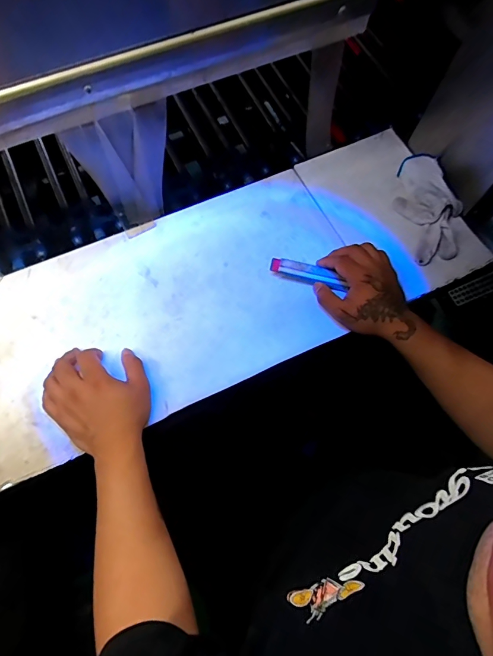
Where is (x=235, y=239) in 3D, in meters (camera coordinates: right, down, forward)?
(-0.017, -0.138, 0.589)

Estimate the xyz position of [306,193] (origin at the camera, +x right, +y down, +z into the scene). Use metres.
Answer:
(0.100, -0.224, 0.628)

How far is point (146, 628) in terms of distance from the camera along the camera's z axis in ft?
1.13

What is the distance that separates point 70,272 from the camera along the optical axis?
572 mm

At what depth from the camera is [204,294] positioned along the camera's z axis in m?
0.56

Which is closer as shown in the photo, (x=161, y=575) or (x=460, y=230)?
(x=161, y=575)

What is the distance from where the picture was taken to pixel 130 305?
56.0 centimetres

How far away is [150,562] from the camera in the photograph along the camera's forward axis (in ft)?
1.28

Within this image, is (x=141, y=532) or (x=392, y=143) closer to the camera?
(x=141, y=532)

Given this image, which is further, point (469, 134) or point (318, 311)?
point (469, 134)

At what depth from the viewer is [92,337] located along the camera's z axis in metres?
0.54

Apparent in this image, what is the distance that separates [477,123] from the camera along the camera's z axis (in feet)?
2.45

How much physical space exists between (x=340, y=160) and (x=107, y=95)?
0.38m

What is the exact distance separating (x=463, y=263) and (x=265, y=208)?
31.9cm

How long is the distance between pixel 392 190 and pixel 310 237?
166 mm

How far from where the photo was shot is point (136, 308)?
55.6 cm

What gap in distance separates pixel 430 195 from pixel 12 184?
28.06 inches

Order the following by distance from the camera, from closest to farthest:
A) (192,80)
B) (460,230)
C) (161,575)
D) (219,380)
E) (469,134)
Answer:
1. (161,575)
2. (192,80)
3. (219,380)
4. (460,230)
5. (469,134)

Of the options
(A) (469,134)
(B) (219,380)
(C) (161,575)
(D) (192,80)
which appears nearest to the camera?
(C) (161,575)

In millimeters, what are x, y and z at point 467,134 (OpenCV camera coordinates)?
(458, -403, 789)

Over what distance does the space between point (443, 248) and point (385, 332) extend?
0.630 ft

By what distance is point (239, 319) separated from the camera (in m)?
0.55

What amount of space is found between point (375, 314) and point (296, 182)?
0.889 ft
